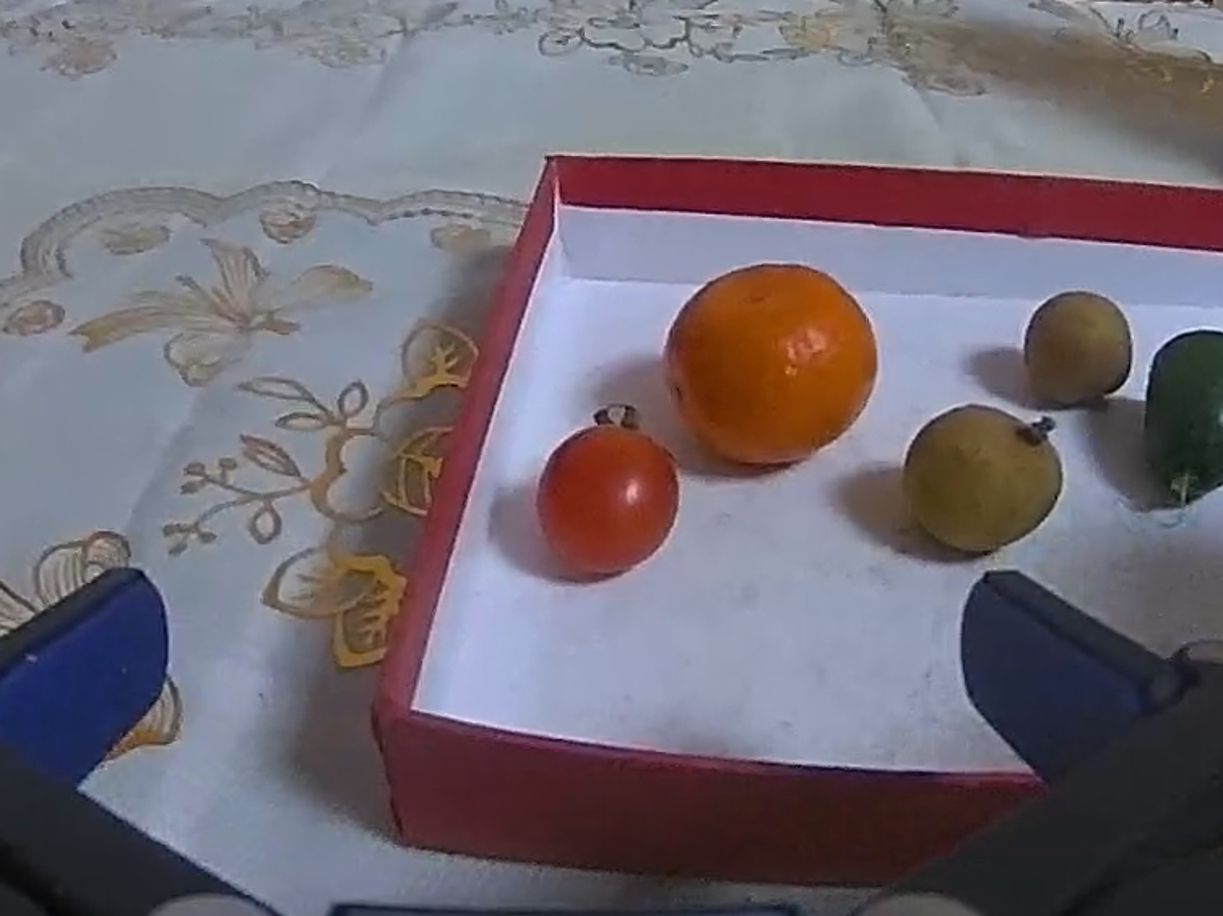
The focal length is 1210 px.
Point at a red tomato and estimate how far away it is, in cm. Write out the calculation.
Position in the image: (605, 486)
Endpoints: (548, 540), (668, 454)
Apparent size = √((668 - 548)² + (540 - 454)²) = 148 px
Physical size ≈ 2.7 cm
Depth = focal length × physical size / apparent size = 1210 × 2.7 / 148 = 22.1 cm
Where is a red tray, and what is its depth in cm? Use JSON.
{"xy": [749, 705], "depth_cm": 19.7}
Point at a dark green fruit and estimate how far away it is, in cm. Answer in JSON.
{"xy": [1210, 397], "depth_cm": 23.1}
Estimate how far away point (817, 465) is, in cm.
25.3
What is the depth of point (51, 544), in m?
0.228
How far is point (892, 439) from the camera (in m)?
0.260
